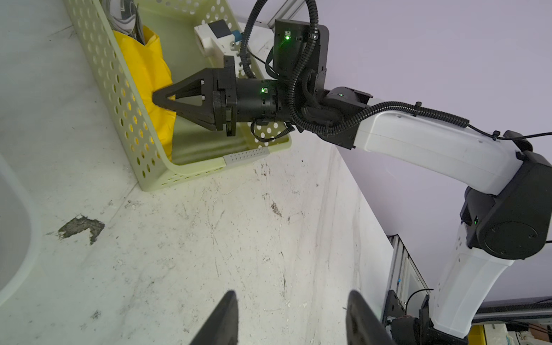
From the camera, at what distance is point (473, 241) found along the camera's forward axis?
30.3 cm

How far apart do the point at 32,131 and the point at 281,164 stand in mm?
338

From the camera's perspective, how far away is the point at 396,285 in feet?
2.027

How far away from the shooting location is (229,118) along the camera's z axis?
0.313 m

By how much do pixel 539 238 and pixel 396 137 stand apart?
0.193 metres

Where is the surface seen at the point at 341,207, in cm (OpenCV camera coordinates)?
(16.3, 8.1, 57.7)

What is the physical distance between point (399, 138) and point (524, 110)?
465 millimetres

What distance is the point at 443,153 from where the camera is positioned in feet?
0.875

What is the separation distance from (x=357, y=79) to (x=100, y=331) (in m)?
0.690

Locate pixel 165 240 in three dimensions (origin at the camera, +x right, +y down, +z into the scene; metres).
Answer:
(-0.124, 0.071, 0.283)

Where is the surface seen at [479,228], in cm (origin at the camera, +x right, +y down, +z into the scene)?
(25.5, 6.6, 27.9)

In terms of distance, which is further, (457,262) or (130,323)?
(457,262)

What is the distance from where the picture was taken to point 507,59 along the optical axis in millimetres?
475

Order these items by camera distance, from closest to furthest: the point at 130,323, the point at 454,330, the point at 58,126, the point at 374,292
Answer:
the point at 130,323 < the point at 58,126 < the point at 454,330 < the point at 374,292

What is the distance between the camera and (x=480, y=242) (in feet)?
0.931

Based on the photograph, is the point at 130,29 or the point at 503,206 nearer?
the point at 503,206

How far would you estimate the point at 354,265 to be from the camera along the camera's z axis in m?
0.520

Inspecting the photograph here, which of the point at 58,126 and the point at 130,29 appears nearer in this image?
the point at 58,126

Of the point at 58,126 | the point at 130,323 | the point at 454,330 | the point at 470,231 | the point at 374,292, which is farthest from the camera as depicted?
the point at 374,292

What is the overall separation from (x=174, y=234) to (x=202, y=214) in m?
0.043

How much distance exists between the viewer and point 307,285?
0.404 m

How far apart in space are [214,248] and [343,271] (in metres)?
0.291

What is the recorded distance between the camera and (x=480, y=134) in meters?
0.262
